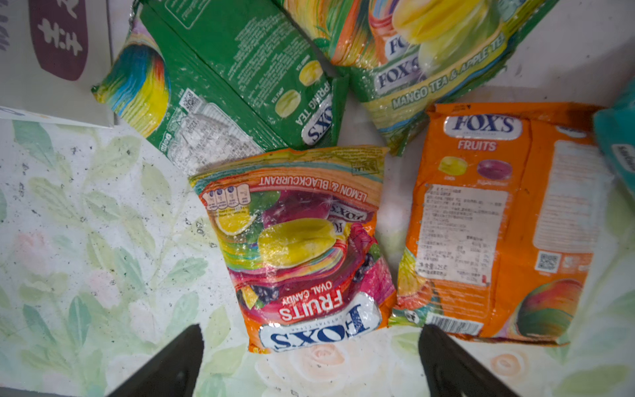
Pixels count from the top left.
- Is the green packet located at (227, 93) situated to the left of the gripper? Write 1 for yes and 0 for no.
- 1
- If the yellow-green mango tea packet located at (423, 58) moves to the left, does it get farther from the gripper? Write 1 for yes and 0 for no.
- 0
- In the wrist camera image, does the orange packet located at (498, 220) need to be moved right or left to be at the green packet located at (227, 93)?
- left
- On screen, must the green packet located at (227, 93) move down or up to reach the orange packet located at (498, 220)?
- down
